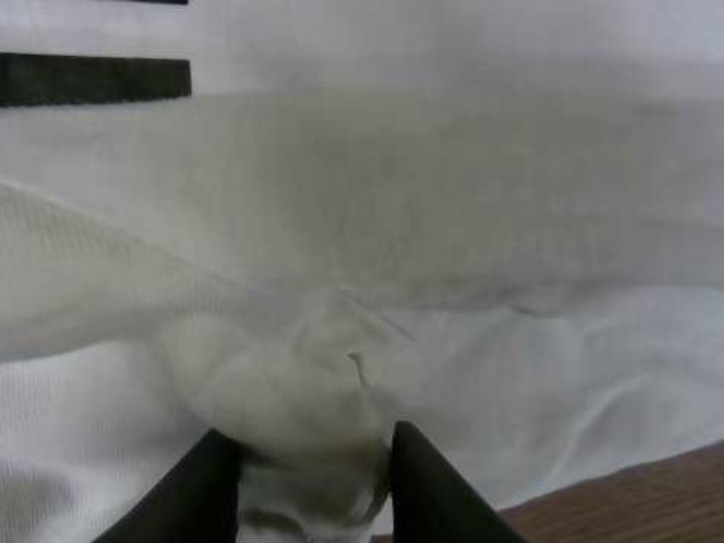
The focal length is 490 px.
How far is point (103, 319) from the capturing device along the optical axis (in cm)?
8.0

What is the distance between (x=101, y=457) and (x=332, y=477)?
44mm

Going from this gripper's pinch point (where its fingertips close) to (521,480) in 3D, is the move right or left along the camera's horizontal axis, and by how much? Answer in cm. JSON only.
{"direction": "right", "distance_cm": 4.8}

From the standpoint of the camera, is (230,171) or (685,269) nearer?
(230,171)

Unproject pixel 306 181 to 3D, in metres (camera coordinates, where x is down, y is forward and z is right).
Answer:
(-0.016, 0.089, -0.010)

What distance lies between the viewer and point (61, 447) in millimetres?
81

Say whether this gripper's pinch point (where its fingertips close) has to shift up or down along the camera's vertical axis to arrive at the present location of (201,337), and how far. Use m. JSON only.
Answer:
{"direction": "up", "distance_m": 0.022}

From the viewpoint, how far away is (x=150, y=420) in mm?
84

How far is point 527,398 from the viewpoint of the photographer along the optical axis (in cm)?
11.9

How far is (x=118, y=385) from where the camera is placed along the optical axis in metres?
0.082

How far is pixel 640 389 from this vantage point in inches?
5.19

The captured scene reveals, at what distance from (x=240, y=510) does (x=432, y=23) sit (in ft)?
0.328

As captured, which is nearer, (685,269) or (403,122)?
(403,122)

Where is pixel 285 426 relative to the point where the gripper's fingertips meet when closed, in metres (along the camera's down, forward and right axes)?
(-0.004, -0.002, -0.005)

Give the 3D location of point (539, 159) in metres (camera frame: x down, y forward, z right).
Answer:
(-0.024, 0.107, 0.037)

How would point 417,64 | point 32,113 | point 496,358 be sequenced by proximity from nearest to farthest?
1. point 32,113
2. point 417,64
3. point 496,358

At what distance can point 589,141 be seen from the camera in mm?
111

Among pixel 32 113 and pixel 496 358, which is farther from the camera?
pixel 496 358

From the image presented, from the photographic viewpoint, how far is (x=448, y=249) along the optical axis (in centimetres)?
10.3

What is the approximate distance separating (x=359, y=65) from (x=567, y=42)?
0.045m

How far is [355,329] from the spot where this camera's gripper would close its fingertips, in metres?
0.024

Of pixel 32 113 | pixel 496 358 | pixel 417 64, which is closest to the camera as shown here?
pixel 32 113

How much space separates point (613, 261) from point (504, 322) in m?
0.029

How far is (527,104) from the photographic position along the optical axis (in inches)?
4.06

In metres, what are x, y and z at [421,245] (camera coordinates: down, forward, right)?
(-0.005, 0.101, 0.012)

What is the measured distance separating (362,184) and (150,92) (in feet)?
0.132

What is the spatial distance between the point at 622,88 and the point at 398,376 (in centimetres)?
7.9
